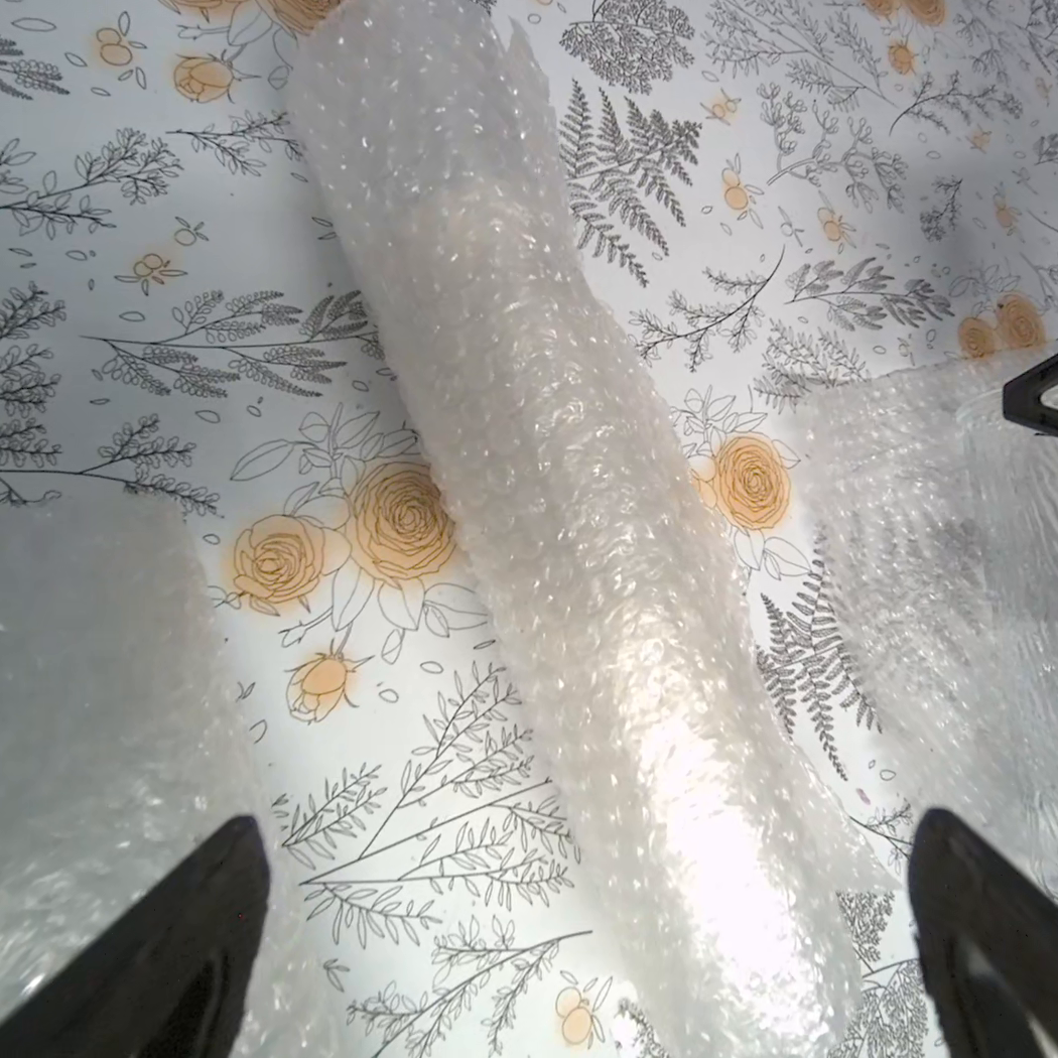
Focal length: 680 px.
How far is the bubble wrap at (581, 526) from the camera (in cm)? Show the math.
True size ≈ 6.9 cm
Opposite edges: (474, 572), (687, 482)
Size in the image = √((687 - 474)² + (572 - 482)²) = 231 px
Depth = focal length · true size / size in the image = 680 · 6.9 / 231 = 20.3 cm
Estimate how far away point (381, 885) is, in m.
0.208
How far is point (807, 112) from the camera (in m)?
0.356
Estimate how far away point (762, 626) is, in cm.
28.0
